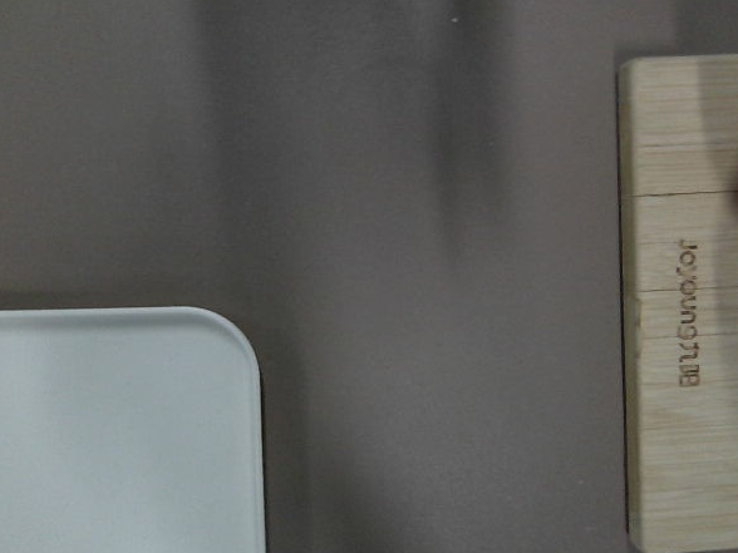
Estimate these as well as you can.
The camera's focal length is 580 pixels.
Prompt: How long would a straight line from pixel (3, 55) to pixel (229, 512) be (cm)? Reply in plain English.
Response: About 24.5 centimetres apart.

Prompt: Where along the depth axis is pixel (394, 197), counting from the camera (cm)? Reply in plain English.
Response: Its depth is about 27.8 centimetres.

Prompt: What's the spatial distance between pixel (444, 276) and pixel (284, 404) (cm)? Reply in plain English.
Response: Around 10.1 centimetres, point to point.

